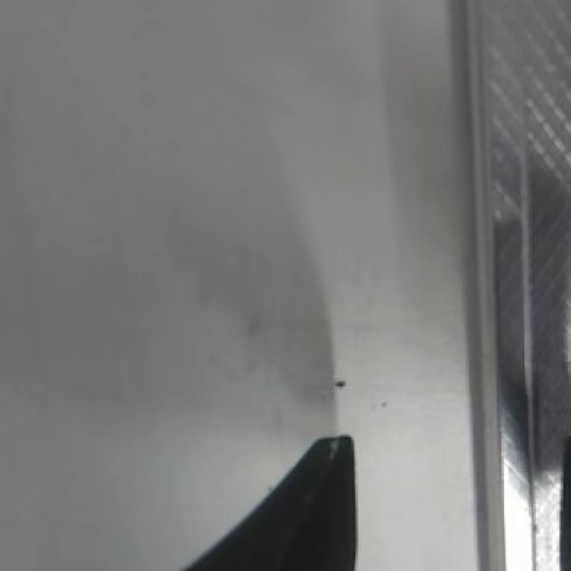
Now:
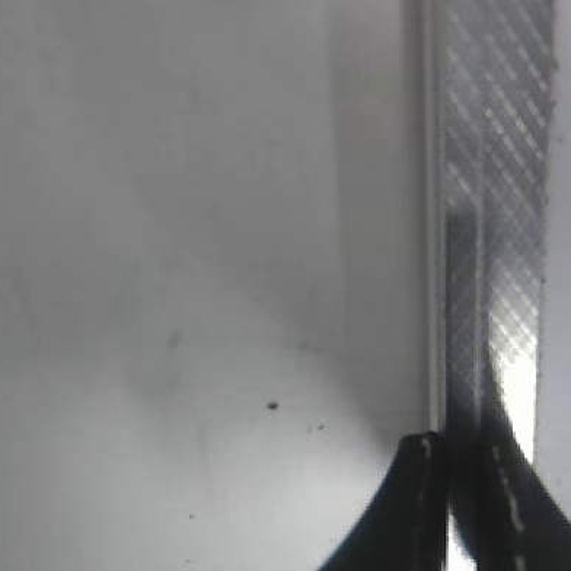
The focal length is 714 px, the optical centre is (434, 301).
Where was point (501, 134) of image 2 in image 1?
[542, 122]
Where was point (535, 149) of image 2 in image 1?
out of view
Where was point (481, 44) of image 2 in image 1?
[522, 39]
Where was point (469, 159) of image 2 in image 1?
[513, 141]
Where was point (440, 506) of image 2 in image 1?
on the gripper
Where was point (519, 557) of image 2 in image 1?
on the gripper
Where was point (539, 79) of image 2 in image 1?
out of view
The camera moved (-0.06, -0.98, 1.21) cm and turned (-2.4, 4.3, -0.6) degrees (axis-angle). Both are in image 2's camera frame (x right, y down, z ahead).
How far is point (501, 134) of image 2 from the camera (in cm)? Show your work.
Same point in image 1: (542, 122)
Lens distortion: small
Corrected for the turn = (542, 122) rotated by (2.4, -4.3, 0.6) degrees = (491, 92)
Disparity in y = 92 - 134 = -42 px
Pixels from centre = 92 - 301 = -209 px
Depth = (focal length * move down - pixels from centre * move ahead) / disparity = (714 * (-0.98) - (-209) * 1.21) / (-42) = (-699.72 - (-252.89)) / (-42) = -446.83 / (-42) = 10.6 cm
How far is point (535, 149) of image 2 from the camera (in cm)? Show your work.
Same point in image 1: out of view, so can't triangulate
Depth: about 10.2 cm
